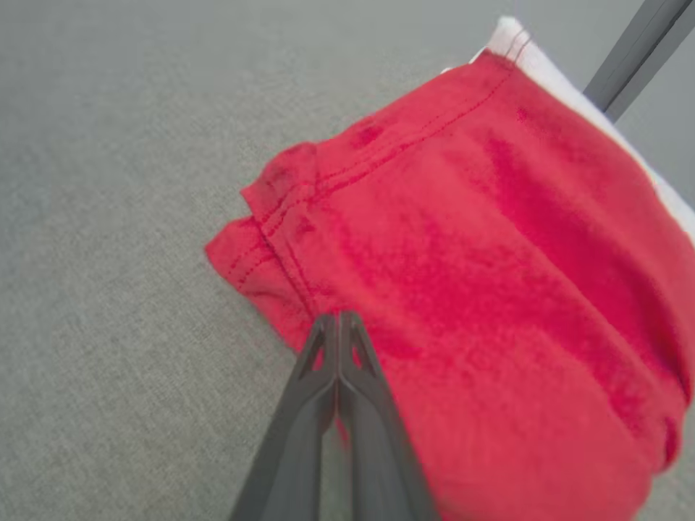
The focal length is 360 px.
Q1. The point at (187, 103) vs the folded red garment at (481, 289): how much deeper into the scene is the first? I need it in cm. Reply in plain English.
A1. Roughly 9.1 centimetres.

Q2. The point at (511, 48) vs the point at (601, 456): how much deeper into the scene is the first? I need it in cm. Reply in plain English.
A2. Roughly 6.7 centimetres.

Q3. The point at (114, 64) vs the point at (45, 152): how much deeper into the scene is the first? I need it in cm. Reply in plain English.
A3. Roughly 4.6 centimetres.

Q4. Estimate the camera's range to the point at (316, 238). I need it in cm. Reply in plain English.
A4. The point at (316, 238) sits about 12.3 centimetres away.

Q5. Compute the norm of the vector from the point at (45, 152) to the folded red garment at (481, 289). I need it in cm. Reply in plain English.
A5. Straight line: 22.0 centimetres.

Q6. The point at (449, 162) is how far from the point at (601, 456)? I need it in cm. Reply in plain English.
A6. Somewhere around 10.7 centimetres.

